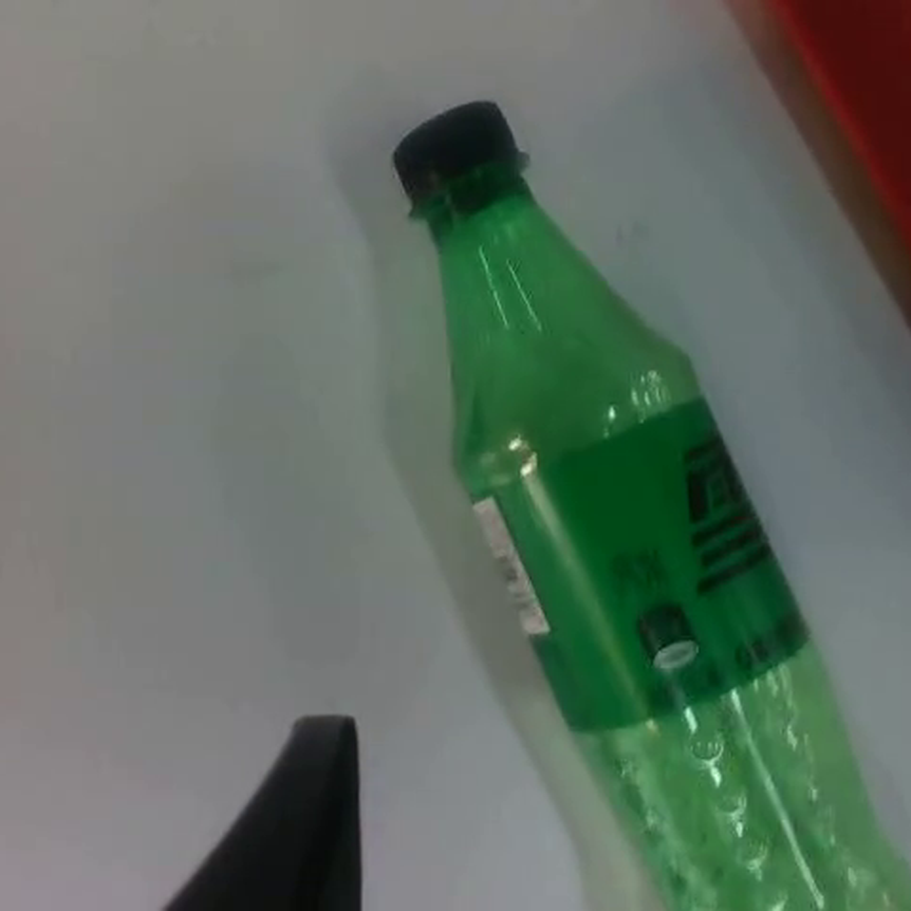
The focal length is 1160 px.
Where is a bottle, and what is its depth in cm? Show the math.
Pixel: (661, 621)
Opposite edges: (511, 590), (742, 487)
Size in pixels = √((742 - 511)² + (590 - 487)²) = 253 px
True size ≈ 5.5 cm
Distance = focal length × true size / size in pixels = 1160 × 5.5 / 253 = 25.2 cm
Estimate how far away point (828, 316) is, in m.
0.322
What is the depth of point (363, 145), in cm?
31.0
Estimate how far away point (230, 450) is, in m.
0.296
